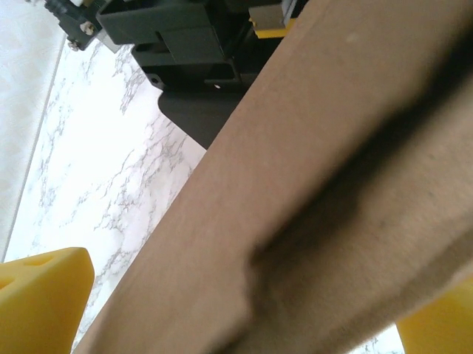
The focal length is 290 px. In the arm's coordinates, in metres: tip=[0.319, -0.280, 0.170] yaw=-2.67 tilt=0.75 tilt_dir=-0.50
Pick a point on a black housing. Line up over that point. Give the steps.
Black housing: pixel (185, 51)
Spot straight below the gripper: (330, 226)
Gap right in the picture ≈ -0.009 m
Gap up in the picture ≈ 0.068 m
Picture right, in the arm's axes = (cos(yaw), sin(yaw)) = (cos(-2.67), sin(-2.67)) = (-0.891, -0.454)
Picture up, in the arm's axes = (-sin(yaw), cos(yaw)) = (0.454, -0.891)
Move = gap right · picture right + gap up · picture up = -0.009 · (-0.891, -0.454) + 0.068 · (0.454, -0.891) = (0.039, -0.057) m
Goal = tip + move = (0.319, -0.280) + (0.039, -0.057) = (0.358, -0.337) m
Length of the move = √(0.039² + (-0.057)²) = 0.069 m
Lined up before the move (within 0.02 m)? 0.069 ≥ 0.02, so no
